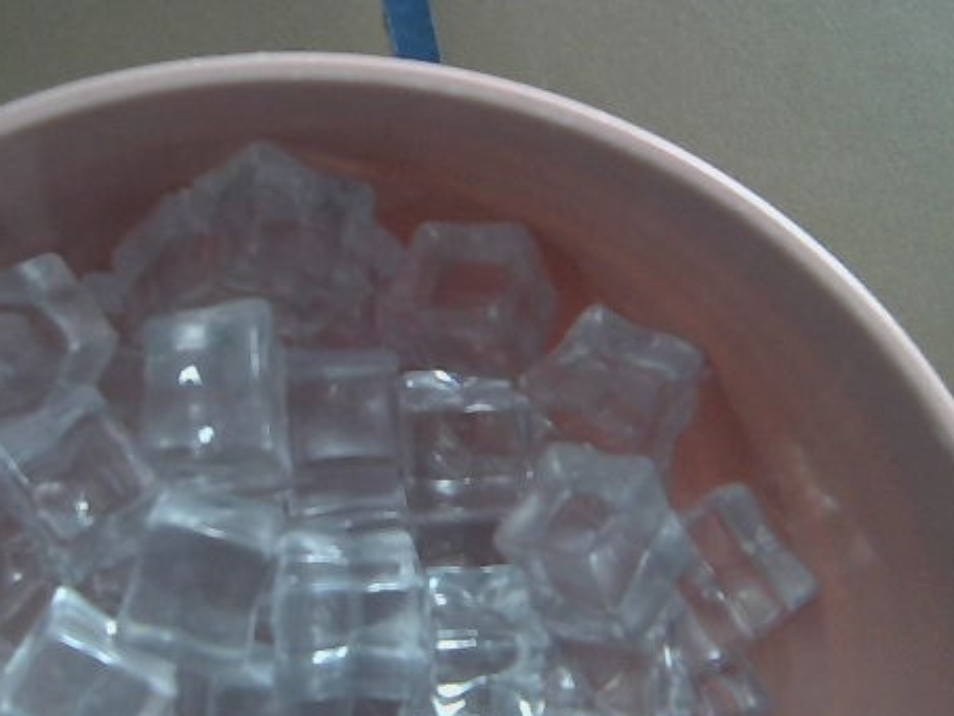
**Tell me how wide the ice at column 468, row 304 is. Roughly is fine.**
roughly 3 cm

